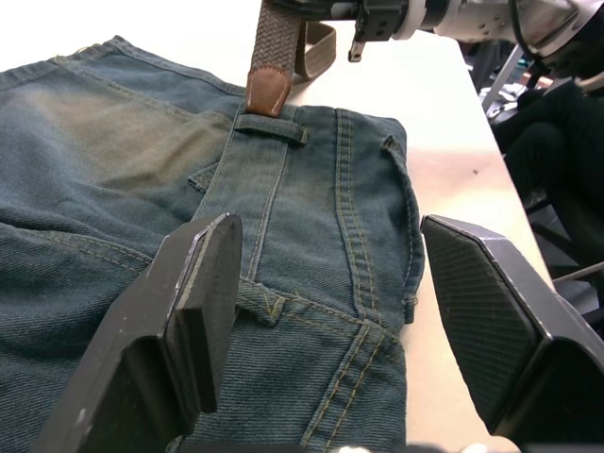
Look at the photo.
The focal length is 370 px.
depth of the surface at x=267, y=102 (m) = 0.29
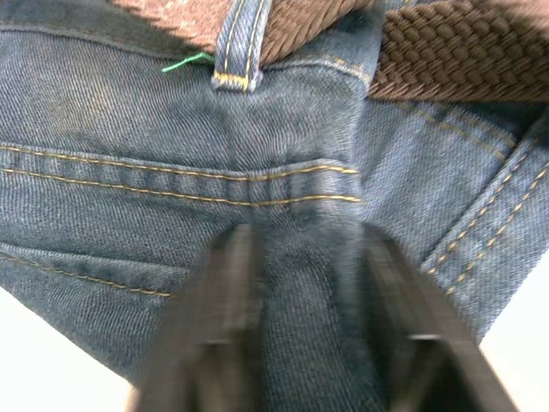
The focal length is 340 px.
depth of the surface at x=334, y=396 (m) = 0.07
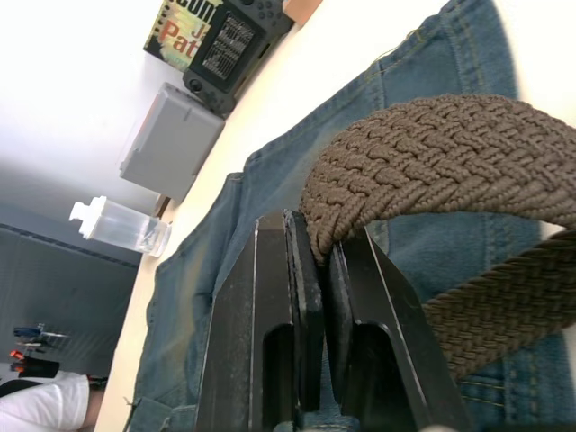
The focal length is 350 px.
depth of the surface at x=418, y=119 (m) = 0.07
